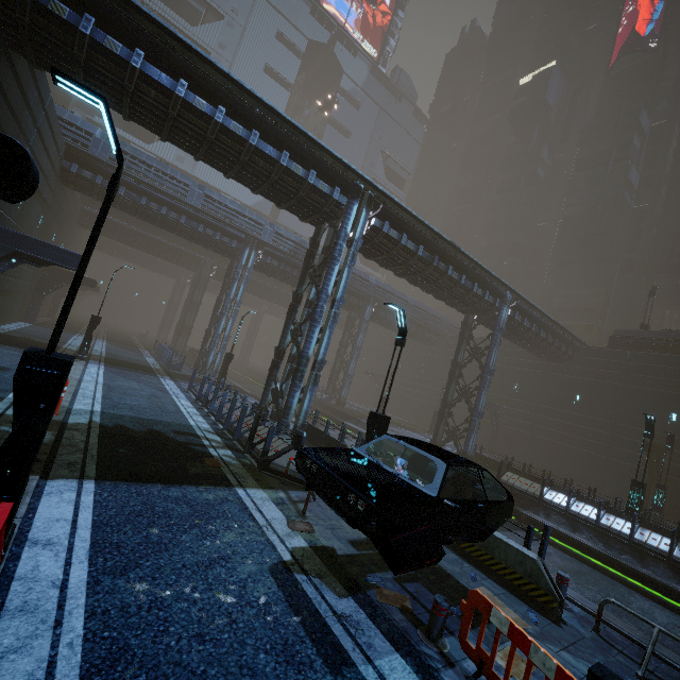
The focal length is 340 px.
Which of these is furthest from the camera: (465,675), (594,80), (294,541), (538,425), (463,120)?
(463,120)

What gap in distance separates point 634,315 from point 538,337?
81.3 ft

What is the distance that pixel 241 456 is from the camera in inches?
412

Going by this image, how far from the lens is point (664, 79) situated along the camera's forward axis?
46.0 meters

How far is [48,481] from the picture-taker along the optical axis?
19.8 ft

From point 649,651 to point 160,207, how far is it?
98.4 feet

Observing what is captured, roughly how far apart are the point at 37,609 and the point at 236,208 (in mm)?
27461

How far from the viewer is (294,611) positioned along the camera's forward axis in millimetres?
4664

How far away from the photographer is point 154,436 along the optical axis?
9.93m

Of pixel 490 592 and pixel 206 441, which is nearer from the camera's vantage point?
pixel 490 592

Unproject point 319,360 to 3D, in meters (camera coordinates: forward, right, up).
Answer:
(15.50, -0.94, -0.94)

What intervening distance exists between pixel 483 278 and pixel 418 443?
17733 mm

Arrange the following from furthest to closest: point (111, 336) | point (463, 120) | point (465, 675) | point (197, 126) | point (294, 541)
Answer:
point (463, 120) > point (111, 336) > point (197, 126) > point (294, 541) > point (465, 675)

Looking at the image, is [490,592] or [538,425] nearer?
[490,592]

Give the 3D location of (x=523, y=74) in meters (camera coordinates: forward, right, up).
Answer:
(65.88, 35.51, 51.36)

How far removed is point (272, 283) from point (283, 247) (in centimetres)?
1498

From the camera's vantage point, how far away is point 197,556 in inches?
205

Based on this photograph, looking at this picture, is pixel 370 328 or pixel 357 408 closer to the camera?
pixel 357 408

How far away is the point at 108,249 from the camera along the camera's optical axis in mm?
47656

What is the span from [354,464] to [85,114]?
193 ft

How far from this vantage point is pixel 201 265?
41.4 metres

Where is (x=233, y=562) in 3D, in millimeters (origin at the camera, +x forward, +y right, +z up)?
(5305, -1666, -3473)

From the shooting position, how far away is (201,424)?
1271cm
